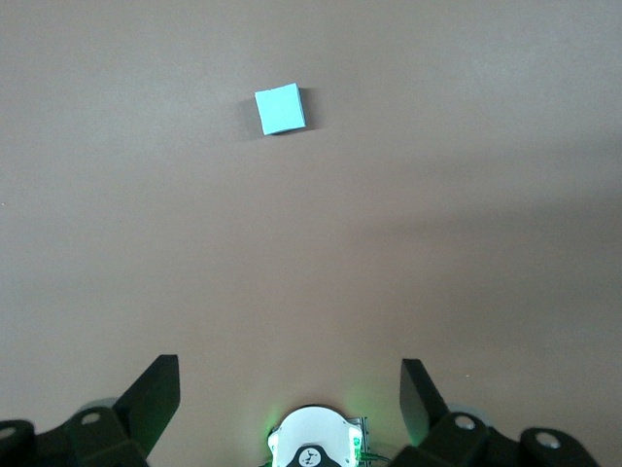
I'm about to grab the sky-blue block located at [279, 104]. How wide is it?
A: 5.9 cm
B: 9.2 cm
A: 5.9 cm
